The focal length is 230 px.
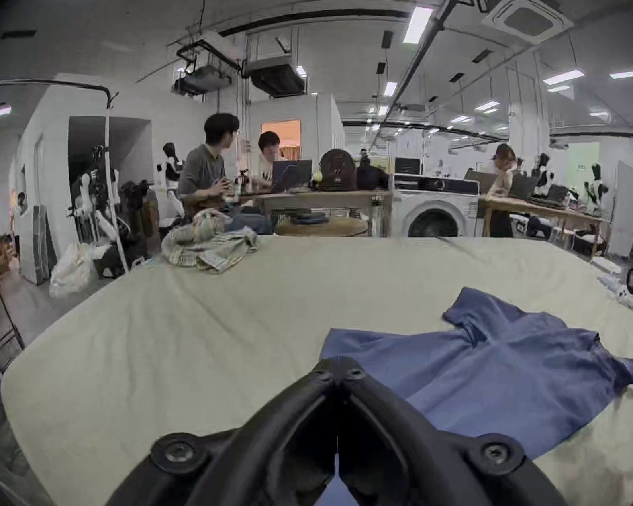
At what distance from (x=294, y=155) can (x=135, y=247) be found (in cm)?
475.0

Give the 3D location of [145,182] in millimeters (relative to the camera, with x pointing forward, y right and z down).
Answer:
(3152, -2973, -1222)

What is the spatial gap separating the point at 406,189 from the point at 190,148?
5128mm

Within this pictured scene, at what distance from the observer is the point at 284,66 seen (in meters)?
3.81

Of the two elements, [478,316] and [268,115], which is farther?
[268,115]

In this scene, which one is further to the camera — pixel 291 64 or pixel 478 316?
pixel 291 64

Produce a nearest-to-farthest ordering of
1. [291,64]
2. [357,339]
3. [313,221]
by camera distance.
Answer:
[357,339], [313,221], [291,64]

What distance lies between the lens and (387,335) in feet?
1.14

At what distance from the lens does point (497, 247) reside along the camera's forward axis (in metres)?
0.75

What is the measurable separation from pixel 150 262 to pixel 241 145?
5.60 meters

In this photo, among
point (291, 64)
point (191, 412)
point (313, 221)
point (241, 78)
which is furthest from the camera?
point (241, 78)

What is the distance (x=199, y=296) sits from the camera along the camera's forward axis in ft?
1.64

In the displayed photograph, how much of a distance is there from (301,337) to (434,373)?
8.72 inches

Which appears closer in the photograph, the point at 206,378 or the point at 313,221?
the point at 206,378

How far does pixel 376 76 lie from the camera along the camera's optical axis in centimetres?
606.5

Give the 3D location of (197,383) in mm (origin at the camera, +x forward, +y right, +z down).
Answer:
(269, -176, 186)

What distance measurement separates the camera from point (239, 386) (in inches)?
10.67

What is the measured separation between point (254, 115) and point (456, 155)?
259.41 inches

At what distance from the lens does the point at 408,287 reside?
517 mm

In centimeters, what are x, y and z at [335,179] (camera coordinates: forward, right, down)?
(129.6, 11.0, -43.4)

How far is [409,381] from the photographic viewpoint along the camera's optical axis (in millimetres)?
260

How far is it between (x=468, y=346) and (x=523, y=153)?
679.7 cm

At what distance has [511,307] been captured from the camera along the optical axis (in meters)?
0.33
